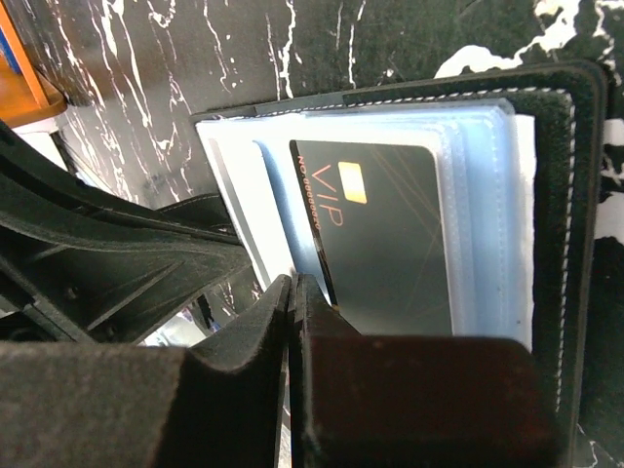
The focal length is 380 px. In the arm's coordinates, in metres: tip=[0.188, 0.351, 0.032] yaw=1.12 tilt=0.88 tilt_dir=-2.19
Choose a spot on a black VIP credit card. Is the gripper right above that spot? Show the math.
Black VIP credit card: at (371, 197)
Where the gripper would land: (302, 273)
Error right in the image ≈ 0.028 m
Error up in the image ≈ 0.054 m
Image right, in the arm's axes = (cos(yaw), sin(yaw)) = (cos(1.12), sin(1.12)) = (0.436, 0.900)
Image up, in the arm's axes = (-sin(yaw), cos(yaw)) = (-0.900, 0.436)
Move = error right × image right + error up × image up = 0.028 × (0.436, 0.900) + 0.054 × (-0.900, 0.436) = (-0.036, 0.049) m
New position = tip + move = (0.188, 0.351) + (-0.036, 0.049) = (0.152, 0.400) m
Length of the move = √((-0.036)² + 0.049²) = 0.061 m
Lined up (within 0.02 m)? 0.061 ≥ 0.02, so no
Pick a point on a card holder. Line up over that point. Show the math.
Card holder: at (564, 95)
Where the gripper would land: (302, 273)
Error right in the image ≈ 0.057 m
Error up in the image ≈ 0.088 m
Image right, in the arm's axes = (cos(yaw), sin(yaw)) = (cos(1.12), sin(1.12)) = (0.436, 0.900)
Image up, in the arm's axes = (-sin(yaw), cos(yaw)) = (-0.900, 0.436)
Move = error right × image right + error up × image up = 0.057 × (0.436, 0.900) + 0.088 × (-0.900, 0.436) = (-0.054, 0.090) m
New position = tip + move = (0.188, 0.351) + (-0.054, 0.090) = (0.134, 0.441) m
Length of the move = √((-0.054)² + 0.090²) = 0.105 m
Lined up already (within 0.02 m)? 0.105 ≥ 0.02, so no
